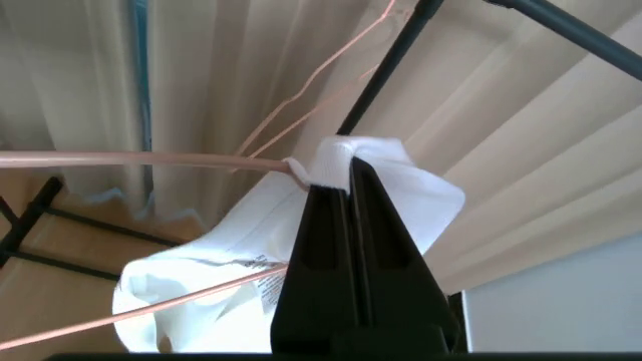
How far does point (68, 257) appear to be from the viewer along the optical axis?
102.2 centimetres

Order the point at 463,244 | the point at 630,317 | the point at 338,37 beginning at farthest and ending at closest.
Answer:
the point at 463,244 > the point at 630,317 > the point at 338,37

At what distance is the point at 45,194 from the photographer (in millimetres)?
1080

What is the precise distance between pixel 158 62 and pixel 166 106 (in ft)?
0.469

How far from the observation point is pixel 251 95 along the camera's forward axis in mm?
770

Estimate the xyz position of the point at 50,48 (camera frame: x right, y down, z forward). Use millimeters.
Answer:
(-562, -277, 668)

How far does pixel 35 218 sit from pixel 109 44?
74.3 centimetres

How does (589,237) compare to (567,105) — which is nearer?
(567,105)

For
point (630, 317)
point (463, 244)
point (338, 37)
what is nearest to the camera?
point (338, 37)

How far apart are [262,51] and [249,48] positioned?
2.7 centimetres

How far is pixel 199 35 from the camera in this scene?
25.09 inches

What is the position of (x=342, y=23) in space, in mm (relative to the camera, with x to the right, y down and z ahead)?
(43, -291, 595)

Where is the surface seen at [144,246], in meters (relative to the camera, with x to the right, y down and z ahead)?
(-0.608, 0.228, 1.122)

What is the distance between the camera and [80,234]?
3.494 feet

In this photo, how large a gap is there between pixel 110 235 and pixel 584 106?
136.5 centimetres

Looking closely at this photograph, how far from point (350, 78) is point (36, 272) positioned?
1090mm

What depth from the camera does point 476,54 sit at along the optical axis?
0.608 m

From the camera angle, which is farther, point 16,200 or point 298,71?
point 16,200

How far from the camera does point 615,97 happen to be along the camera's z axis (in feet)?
1.994

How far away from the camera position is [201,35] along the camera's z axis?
63.7 cm

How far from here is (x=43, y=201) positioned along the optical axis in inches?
42.16

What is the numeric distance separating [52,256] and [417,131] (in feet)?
3.809
